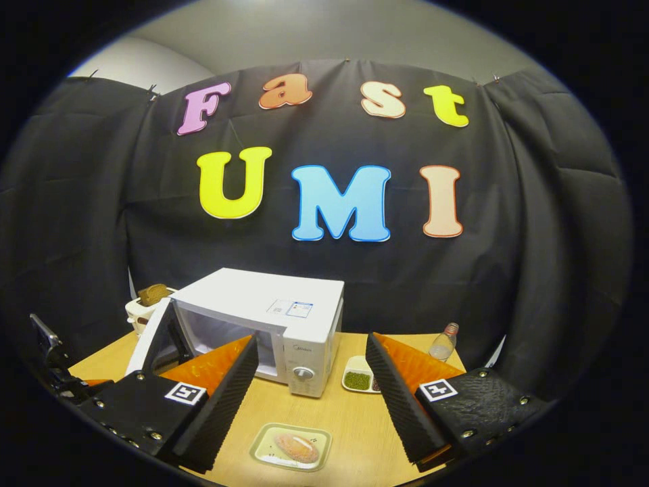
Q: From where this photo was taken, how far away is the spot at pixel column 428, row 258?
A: 679 mm
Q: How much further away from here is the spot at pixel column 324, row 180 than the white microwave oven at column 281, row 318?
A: 318 mm
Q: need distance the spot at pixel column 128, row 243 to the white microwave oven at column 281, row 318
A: 941 mm
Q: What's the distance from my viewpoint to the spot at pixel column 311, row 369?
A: 350 mm
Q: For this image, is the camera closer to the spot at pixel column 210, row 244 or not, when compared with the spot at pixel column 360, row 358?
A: no
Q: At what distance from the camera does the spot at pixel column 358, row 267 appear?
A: 732 mm
